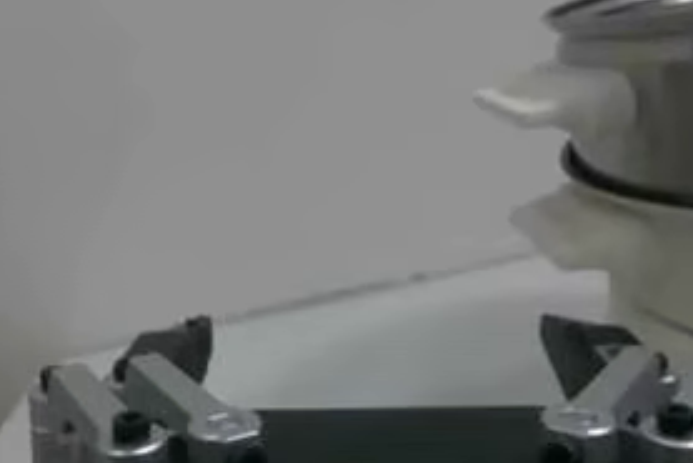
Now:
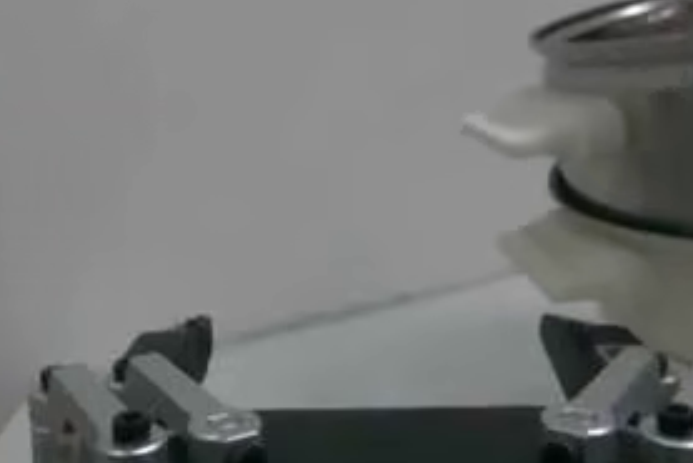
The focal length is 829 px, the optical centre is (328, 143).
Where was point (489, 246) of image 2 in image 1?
[500, 219]
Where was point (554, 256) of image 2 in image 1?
[563, 228]
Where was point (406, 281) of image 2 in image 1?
[417, 262]
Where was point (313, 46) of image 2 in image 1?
[330, 26]
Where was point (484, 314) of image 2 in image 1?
[493, 294]
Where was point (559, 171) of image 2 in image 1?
[571, 146]
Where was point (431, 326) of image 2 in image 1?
[440, 305]
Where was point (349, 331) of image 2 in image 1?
[359, 309]
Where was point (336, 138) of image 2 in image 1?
[350, 119]
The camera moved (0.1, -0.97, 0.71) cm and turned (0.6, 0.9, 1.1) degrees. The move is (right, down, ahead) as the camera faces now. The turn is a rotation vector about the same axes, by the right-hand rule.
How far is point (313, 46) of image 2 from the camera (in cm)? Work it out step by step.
Same point in image 1: (330, 26)
Lens distortion: small
With the camera's turn undone = (330, 26) rotated by (-0.6, -0.9, -1.1) degrees = (315, 35)
Disparity in y = 35 − 46 = -11 px
Pixels from centre = 35 − 143 = -108 px
Depth = (focal length × move down − pixels from centre × move ahead) / disparity = (829 × (-0.97) − (-108) × 0.71) / (-11) = (-804.13 − (-76.68)) / (-11) = -727.45 / (-11) = 66.1 cm
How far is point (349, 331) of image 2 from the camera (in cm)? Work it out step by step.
Same point in image 1: (359, 309)
Lens distortion: small
With the camera's turn undone = (359, 309) rotated by (-0.6, -0.9, -1.1) degrees = (349, 317)
Disparity in y = 317 − 331 = -14 px
Pixels from centre = 317 − 143 = 174 px
Depth = (focal length × move down − pixels from centre × move ahead) / disparity = (829 × (-0.97) − 174 × 0.71) / (-14) = (-804.13 − 123.54) / (-14) = -927.67 / (-14) = 66.3 cm
